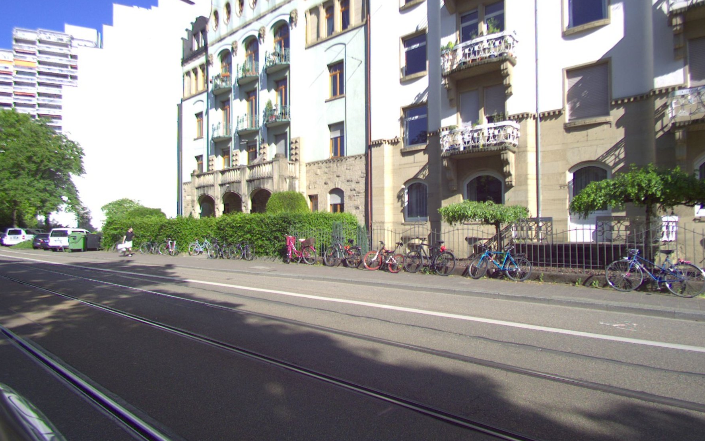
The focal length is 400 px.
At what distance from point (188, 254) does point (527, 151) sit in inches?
689

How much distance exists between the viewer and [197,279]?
12.4 metres

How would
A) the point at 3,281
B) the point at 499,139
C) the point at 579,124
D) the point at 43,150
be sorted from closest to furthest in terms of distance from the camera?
the point at 3,281 → the point at 579,124 → the point at 499,139 → the point at 43,150

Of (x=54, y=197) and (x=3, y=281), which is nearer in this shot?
(x=3, y=281)

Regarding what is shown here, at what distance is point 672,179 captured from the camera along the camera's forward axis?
935 cm

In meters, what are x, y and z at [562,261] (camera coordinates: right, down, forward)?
(6.35, 1.21, 12.08)

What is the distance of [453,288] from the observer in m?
9.40

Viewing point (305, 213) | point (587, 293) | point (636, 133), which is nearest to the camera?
point (587, 293)

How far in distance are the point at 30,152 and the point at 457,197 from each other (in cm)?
3900

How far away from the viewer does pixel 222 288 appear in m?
10.2

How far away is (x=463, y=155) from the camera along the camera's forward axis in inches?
653

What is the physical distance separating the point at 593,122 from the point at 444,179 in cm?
601

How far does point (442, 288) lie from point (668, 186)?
18.9 ft

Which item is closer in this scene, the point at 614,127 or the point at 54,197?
the point at 614,127

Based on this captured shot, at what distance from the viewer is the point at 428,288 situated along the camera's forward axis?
31.6ft

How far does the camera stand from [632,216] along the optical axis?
1399 centimetres

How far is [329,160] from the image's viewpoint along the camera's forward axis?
2278 centimetres

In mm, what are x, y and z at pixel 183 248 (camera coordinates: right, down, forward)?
(-9231, 1497, 21518)

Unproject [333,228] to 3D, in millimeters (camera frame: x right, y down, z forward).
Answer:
(-811, 322, 16406)

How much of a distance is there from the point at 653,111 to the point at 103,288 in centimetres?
1767

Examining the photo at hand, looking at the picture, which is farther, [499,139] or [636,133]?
[499,139]

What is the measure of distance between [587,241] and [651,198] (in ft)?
15.0

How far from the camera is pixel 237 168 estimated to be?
25050mm
